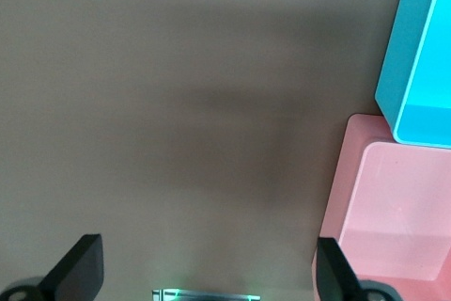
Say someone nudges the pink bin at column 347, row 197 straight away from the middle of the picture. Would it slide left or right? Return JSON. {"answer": "right"}
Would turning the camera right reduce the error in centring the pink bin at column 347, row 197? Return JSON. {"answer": "yes"}
